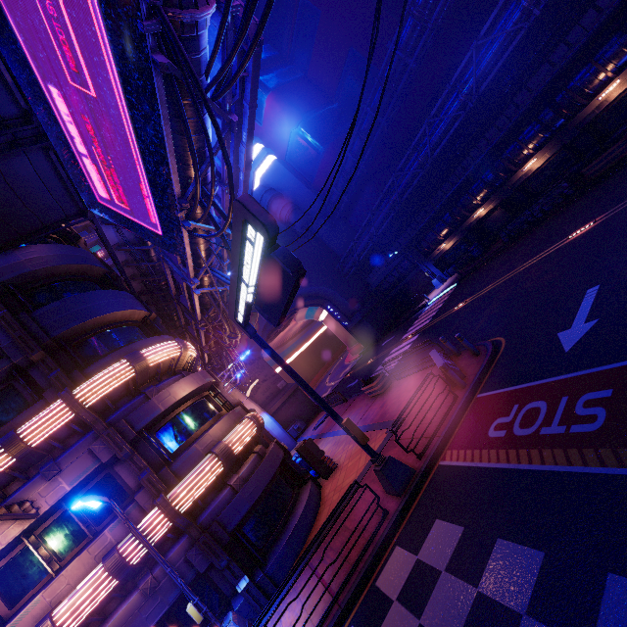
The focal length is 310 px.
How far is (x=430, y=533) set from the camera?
7.04 m

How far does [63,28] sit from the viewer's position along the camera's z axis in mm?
6336

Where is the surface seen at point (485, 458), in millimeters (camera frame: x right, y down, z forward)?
(4115, 3459, 7504)

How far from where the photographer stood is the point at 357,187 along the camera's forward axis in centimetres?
3734

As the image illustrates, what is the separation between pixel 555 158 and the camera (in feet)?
70.8

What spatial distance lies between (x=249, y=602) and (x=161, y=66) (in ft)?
46.9

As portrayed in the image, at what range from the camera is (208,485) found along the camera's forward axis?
10.7 m

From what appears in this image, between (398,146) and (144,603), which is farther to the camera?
(398,146)

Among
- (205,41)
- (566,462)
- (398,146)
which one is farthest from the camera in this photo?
(398,146)

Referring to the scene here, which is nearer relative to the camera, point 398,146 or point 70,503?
point 70,503

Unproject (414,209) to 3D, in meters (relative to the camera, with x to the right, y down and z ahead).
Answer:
(9.85, -10.14, 30.47)

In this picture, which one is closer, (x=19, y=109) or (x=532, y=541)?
(x=532, y=541)

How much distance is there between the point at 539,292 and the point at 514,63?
61.3ft

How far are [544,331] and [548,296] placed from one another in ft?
8.14

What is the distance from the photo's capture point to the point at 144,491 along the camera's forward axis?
10289 mm

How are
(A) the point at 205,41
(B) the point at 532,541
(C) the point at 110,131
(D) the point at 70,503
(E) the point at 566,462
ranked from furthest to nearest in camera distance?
(D) the point at 70,503
(C) the point at 110,131
(A) the point at 205,41
(E) the point at 566,462
(B) the point at 532,541

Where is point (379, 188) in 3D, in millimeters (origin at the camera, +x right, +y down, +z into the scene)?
(7699, -14543, 36500)

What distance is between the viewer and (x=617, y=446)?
5.17 metres

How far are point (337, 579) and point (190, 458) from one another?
6118 mm

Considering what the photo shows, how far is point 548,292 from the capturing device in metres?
11.7

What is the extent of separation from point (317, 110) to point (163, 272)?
33.7 m

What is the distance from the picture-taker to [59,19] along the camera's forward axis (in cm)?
620

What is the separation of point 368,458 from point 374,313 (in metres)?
29.6
